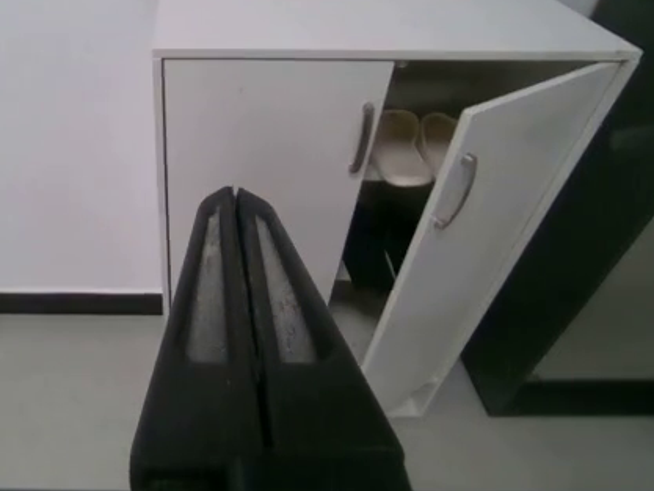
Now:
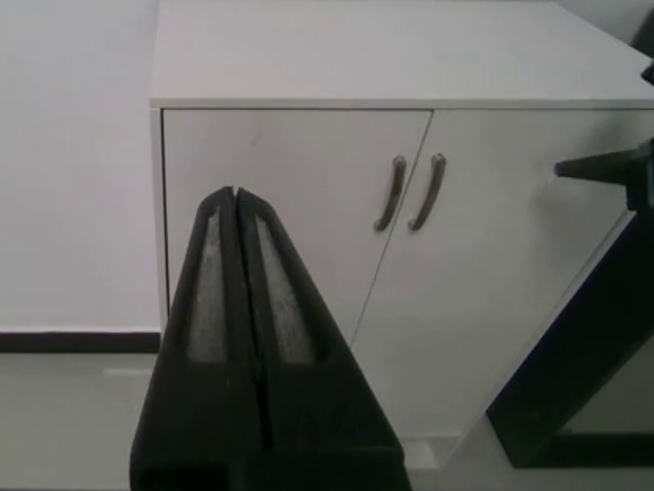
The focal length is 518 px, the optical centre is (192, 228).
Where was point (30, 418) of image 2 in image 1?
[41, 370]
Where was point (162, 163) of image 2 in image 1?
[163, 109]
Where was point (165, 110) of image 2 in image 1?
[165, 60]
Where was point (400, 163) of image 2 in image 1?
[369, 110]
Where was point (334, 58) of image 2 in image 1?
[313, 20]
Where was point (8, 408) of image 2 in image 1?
[20, 362]
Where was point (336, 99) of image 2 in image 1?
[311, 51]
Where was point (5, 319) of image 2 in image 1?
[18, 280]
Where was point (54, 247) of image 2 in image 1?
[64, 209]
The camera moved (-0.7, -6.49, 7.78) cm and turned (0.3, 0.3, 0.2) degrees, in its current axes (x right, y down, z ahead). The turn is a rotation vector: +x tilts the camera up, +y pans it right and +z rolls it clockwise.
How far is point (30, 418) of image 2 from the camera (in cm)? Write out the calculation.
Match in image 1: (41, 370)
Lens distortion: small
Corrected for the turn = (41, 370) rotated by (-0.3, -0.3, -0.2) degrees = (38, 374)
Disparity in y = 374 - 418 = -44 px
Pixels from centre = 374 - 228 = 146 px
Depth = (focal length * move down - pixels from centre * move ahead) / disparity = (518 * (-6.49) - 146 * 7.78) / (-44) = (-3361.82 - 1135.88) / (-44) = -4497.7 / (-44) = 102.2 cm
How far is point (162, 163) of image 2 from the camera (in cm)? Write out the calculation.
Match in image 1: (163, 109)
Lens distortion: small
Corrected for the turn = (163, 109) rotated by (-0.3, -0.3, -0.2) degrees = (160, 112)
Disparity in y = 112 - 163 = -51 px
Pixels from centre = 112 - 228 = -116 px
Depth = (focal length * move down - pixels from centre * move ahead) / disparity = (518 * (-6.49) - (-116) * 7.78) / (-51) = (-3361.82 - (-902.48)) / (-51) = -2459.34 / (-51) = 48.2 cm
